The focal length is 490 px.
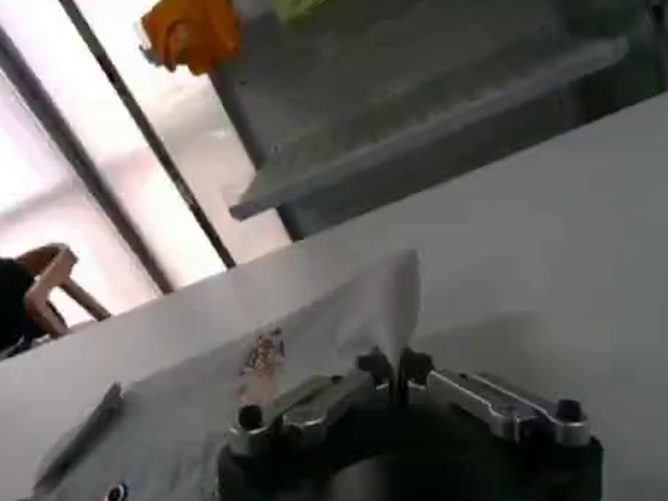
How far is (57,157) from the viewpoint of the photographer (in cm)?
186.4

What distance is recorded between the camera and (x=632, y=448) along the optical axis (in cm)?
18.0

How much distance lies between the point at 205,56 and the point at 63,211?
1.258 meters

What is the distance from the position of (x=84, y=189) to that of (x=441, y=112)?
142.3cm

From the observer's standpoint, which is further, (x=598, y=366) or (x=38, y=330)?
(x=38, y=330)

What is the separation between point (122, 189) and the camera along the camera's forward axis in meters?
1.866

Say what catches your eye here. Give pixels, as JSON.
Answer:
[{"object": "grey fabric", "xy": [333, 334]}]

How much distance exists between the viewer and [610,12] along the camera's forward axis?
97.3 centimetres

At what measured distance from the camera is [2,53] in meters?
1.710

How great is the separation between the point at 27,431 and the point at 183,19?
31.58 inches

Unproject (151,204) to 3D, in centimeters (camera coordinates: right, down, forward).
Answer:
(-66.9, -16.9, 187.2)

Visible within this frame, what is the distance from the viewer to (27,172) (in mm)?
1912

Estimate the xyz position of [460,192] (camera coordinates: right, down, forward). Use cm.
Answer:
(12.7, -5.8, 47.6)

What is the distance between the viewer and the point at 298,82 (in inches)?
54.20

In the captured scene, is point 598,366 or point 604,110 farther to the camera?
point 604,110

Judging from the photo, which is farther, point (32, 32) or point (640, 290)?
point (32, 32)

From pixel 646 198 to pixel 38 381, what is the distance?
620 millimetres

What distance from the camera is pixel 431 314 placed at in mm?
324
